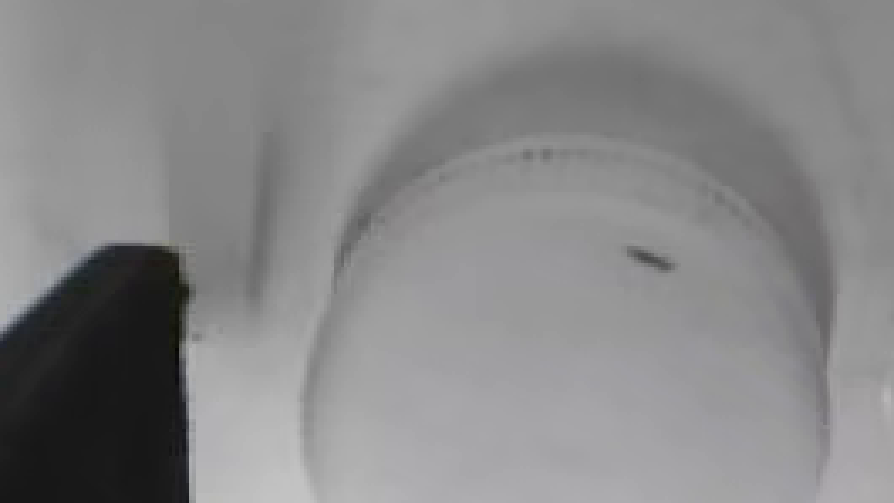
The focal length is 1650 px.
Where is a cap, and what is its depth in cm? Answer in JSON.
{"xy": [571, 393], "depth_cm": 12.4}
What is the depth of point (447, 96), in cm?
11.7
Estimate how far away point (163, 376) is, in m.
0.114
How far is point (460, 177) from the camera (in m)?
0.118
